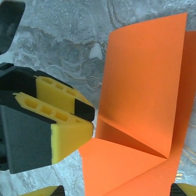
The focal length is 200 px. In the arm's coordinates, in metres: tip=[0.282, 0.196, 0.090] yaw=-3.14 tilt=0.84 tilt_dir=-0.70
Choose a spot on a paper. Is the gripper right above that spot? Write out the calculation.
Paper: at (147, 95)
Spot straight below the gripper: (182, 168)
Error right in the image ≈ -0.021 m
Error up in the image ≈ 0.059 m
Image right, in the arm's axes = (cos(yaw), sin(yaw)) = (cos(-3.14), sin(-3.14)) = (-1.000, -0.002)
Image up, in the arm's axes = (-sin(yaw), cos(yaw)) = (0.002, -1.000)
Move = error right * image right + error up * image up = -0.021 * (-1.000, -0.002) + 0.059 * (0.002, -1.000) = (0.021, -0.059) m
Target = tip + move = (0.282, 0.196) + (0.021, -0.059) = (0.303, 0.137) m
Distance to move = sqrt(0.021^2 + (-0.059)^2) = 0.063 m
Lined up (within 0.02 m)? 0.063 >= 0.02, so no
